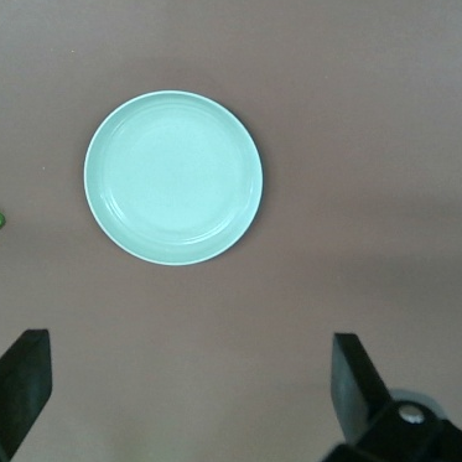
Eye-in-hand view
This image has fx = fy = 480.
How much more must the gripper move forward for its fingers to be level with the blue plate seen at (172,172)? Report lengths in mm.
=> 389
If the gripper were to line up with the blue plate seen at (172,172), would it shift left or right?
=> left
